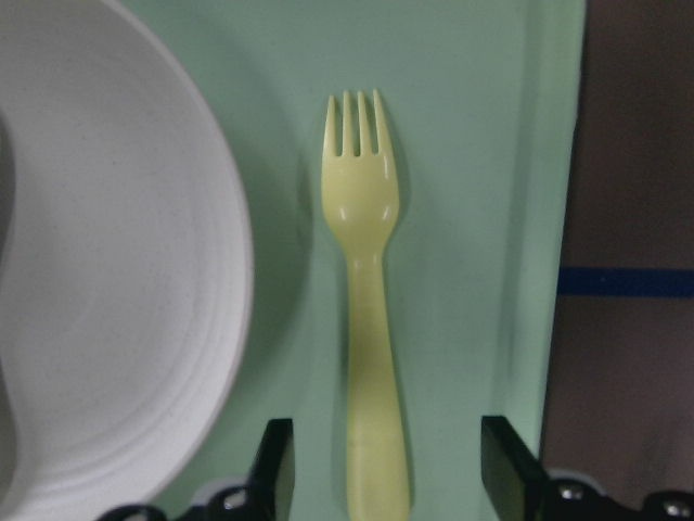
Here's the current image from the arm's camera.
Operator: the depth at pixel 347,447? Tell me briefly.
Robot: Looking through the camera, pixel 347,447 is about 7.1 in away.
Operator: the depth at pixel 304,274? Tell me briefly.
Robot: Looking through the camera, pixel 304,274 is about 7.0 in away.
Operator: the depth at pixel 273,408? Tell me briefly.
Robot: Looking through the camera, pixel 273,408 is about 7.2 in away.
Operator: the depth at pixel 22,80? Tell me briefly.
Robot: Looking through the camera, pixel 22,80 is about 6.8 in away.
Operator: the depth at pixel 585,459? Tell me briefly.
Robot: Looking through the camera, pixel 585,459 is about 7.0 in away.
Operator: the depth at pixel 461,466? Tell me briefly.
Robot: Looking through the camera, pixel 461,466 is about 7.1 in away.
